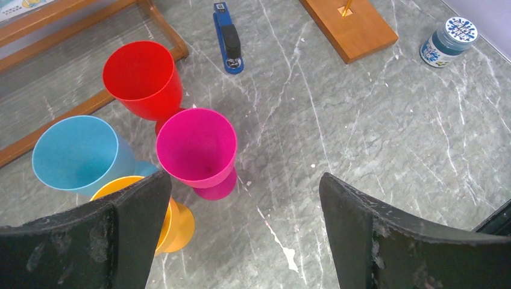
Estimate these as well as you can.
**To grasp the small jar, what opening width is needed? (in centimeters) A rough figure will do. Reply in plain English.**
Somewhere near 6 cm.

**So how far away from us is the small jar in this picture? (in centimeters) A rough figure will do. Reply in plain English.**
Maybe 46 cm.

